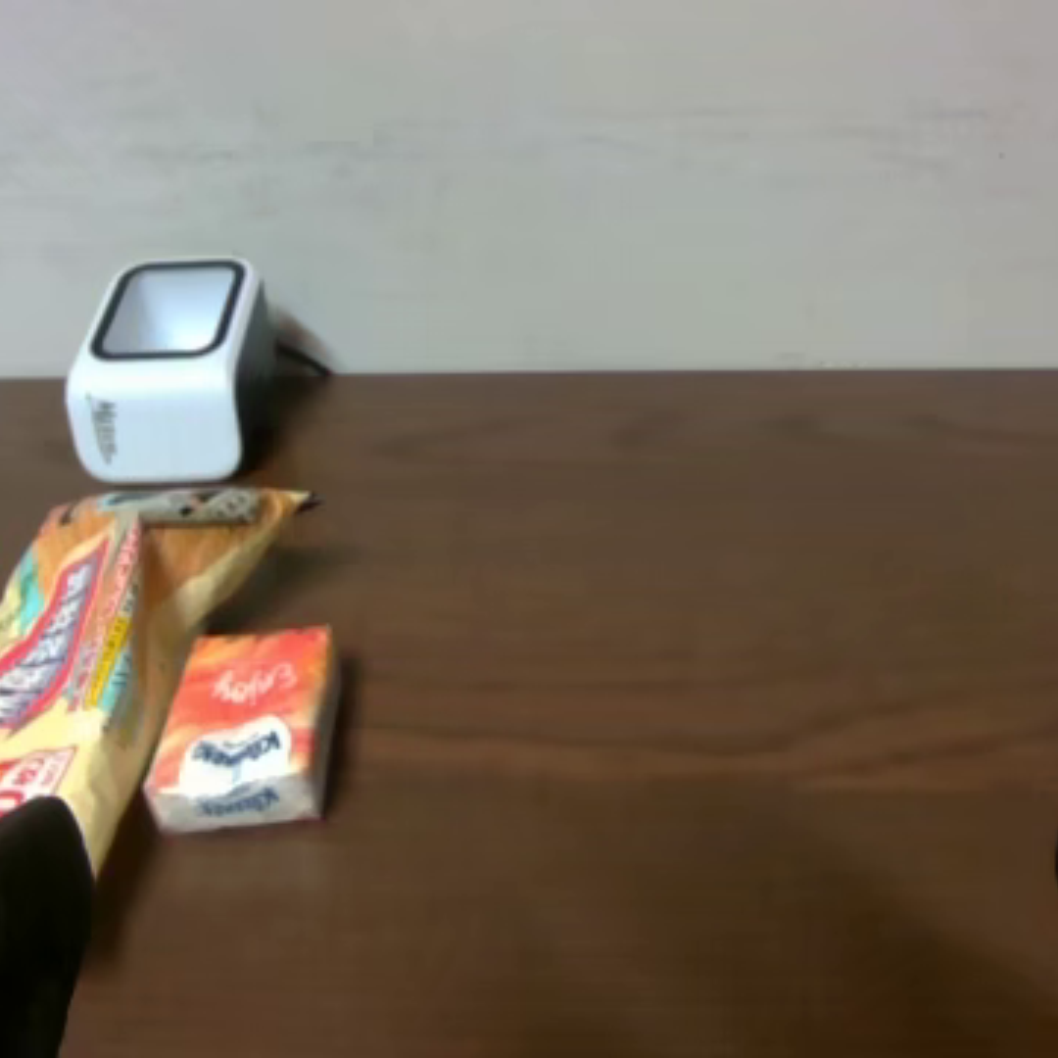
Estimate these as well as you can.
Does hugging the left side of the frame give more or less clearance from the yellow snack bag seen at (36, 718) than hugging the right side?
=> less
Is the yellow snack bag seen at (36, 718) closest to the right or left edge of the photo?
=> left
